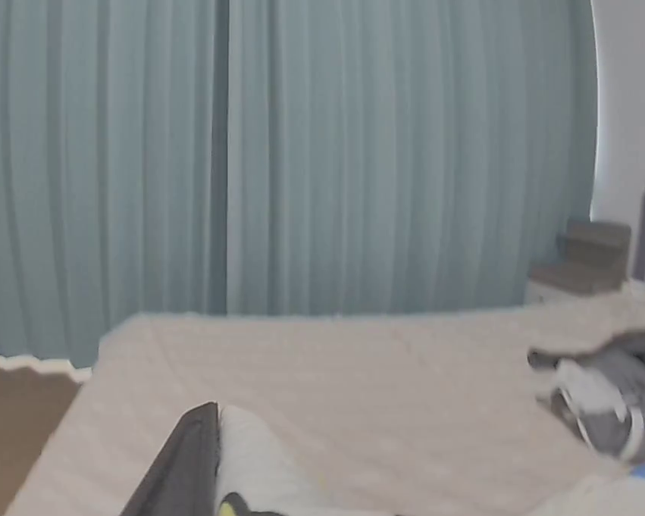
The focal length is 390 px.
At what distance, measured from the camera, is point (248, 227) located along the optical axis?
1.358 m

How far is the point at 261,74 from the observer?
4.102 feet

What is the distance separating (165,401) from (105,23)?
4.127 feet

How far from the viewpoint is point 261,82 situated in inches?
49.43

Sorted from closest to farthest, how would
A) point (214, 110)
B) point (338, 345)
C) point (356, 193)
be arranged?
point (338, 345), point (214, 110), point (356, 193)

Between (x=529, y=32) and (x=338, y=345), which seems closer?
(x=338, y=345)

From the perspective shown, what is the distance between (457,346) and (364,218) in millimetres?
597

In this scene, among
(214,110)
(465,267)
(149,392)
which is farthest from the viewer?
(465,267)

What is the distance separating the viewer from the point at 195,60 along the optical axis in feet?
3.856

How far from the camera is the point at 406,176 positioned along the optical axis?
4.782 ft

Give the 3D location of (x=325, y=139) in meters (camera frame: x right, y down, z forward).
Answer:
(0.020, -0.415, 1.351)

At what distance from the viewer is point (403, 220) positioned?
149.2 cm

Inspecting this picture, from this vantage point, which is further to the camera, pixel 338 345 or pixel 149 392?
pixel 338 345

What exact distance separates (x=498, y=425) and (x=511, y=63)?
142.6 centimetres

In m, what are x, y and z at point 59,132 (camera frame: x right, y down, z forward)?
(-0.918, -0.440, 1.124)

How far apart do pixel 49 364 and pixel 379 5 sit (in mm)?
1958

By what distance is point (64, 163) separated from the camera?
115.3 cm

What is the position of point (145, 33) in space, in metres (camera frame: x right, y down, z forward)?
(-0.581, -0.779, 1.114)

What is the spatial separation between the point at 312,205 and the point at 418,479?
997 mm

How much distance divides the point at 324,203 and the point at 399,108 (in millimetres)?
451

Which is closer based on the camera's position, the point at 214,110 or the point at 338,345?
the point at 338,345

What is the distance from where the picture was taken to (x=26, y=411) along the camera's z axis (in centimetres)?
110.7

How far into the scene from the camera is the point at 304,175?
4.466 feet
